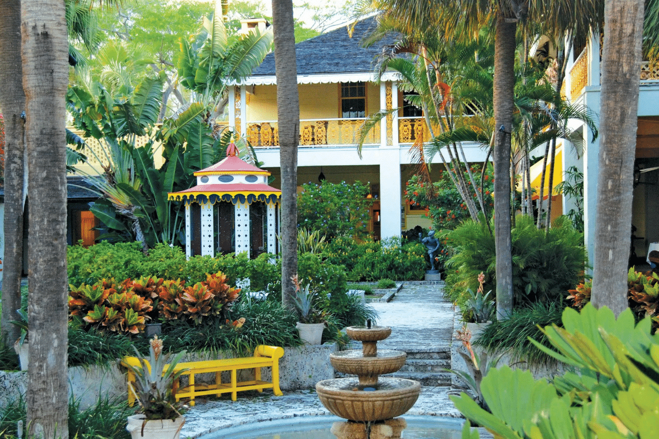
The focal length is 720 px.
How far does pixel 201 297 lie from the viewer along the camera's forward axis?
8336 millimetres

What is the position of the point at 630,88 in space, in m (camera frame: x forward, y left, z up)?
(5.79, -2.43, 1.06)

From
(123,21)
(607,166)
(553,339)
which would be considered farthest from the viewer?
(123,21)

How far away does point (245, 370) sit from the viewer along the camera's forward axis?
28.1 ft

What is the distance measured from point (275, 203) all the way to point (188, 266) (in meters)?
3.21

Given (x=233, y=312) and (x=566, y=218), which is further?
(x=566, y=218)

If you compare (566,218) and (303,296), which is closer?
(303,296)

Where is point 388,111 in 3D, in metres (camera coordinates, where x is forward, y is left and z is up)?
(14.12, -1.16, 2.13)

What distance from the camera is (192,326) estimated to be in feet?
27.9

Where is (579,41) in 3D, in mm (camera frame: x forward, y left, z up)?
(14539, -5069, 3608)

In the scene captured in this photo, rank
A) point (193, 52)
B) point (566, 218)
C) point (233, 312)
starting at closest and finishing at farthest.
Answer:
1. point (233, 312)
2. point (566, 218)
3. point (193, 52)

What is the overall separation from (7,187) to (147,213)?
34.4ft

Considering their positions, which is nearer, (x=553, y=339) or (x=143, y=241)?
(x=553, y=339)

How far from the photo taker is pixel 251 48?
63.0 feet

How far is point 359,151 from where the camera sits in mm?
14836

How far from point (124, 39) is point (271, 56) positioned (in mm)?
12007

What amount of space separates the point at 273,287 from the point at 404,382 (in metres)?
4.67

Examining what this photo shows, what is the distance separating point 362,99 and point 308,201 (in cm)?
662

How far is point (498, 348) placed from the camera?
7.82 metres

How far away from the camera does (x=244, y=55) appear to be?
760 inches

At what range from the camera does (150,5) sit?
32594 mm

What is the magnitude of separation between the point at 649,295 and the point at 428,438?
3021 millimetres

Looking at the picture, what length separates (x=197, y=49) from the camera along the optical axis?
2000 cm
